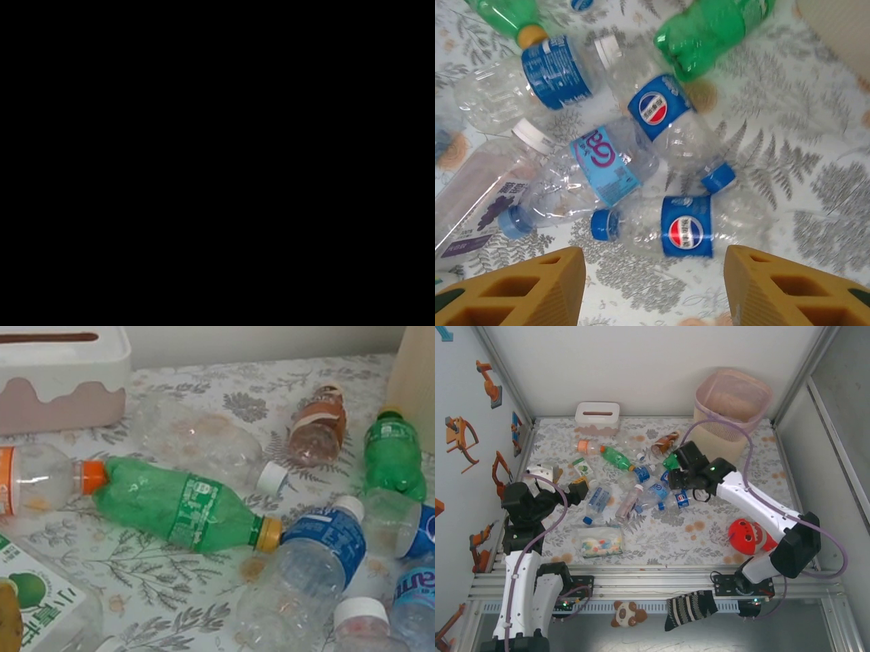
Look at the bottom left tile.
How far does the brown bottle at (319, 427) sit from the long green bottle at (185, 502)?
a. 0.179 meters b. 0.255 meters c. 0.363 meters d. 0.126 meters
a. 0.179 meters

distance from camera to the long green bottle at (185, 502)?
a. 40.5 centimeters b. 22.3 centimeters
a. 40.5 centimeters

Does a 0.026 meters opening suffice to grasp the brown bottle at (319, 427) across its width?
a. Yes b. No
b. No

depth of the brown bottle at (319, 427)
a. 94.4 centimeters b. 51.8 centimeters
b. 51.8 centimeters

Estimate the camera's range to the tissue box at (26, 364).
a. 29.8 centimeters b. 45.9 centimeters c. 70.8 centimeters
b. 45.9 centimeters

